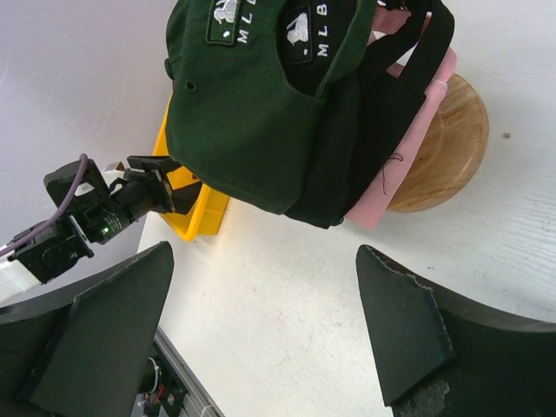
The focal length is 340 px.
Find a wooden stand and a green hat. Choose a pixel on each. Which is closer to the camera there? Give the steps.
Wooden stand: pixel (450, 154), depth ≈ 32.0 cm
Green hat: pixel (241, 126), depth ≈ 18.6 cm
Compare the depths: 18.6 < 32.0
Closer to the camera: green hat
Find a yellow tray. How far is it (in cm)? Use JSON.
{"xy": [203, 221], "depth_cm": 57.8}
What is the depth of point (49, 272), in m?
0.471
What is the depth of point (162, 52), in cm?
80.1
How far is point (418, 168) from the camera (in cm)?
33.7
